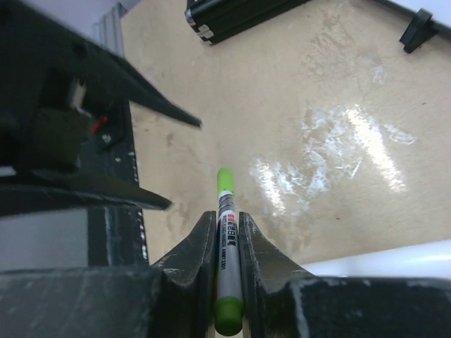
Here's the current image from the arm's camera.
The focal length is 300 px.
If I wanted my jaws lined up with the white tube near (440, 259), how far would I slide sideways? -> right by 15 centimeters
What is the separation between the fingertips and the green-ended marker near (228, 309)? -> around 6 centimeters
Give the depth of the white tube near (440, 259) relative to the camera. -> around 20 centimeters
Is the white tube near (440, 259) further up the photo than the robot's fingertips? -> no
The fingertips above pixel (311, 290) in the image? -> yes
